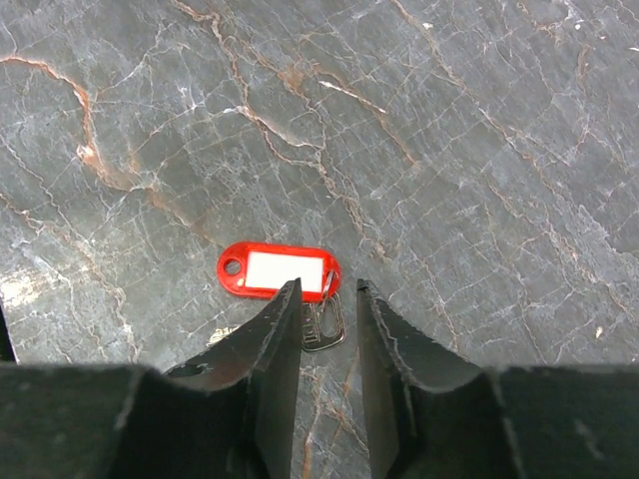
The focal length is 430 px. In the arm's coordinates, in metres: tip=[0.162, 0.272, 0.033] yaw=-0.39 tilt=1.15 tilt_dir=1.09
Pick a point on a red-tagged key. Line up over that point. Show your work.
Red-tagged key: pixel (257, 264)
Where the gripper would land: (319, 296)
Gap right in the image ≈ -0.024 m
Gap up in the image ≈ 0.012 m
Image right, in the arm's axes = (cos(yaw), sin(yaw)) = (cos(-0.39), sin(-0.39)) = (0.925, -0.380)
Image up, in the arm's axes = (-sin(yaw), cos(yaw)) = (0.380, 0.925)
Move = gap right × image right + gap up × image up = -0.024 × (0.925, -0.380) + 0.012 × (0.380, 0.925) = (-0.018, 0.020) m
Goal = tip + move = (0.162, 0.272) + (-0.018, 0.020) = (0.144, 0.292) m
Distance to move = √((-0.018)² + 0.020²) = 0.027 m
Lined up before the move (within 0.02 m)? 0.027 ≥ 0.02, so no
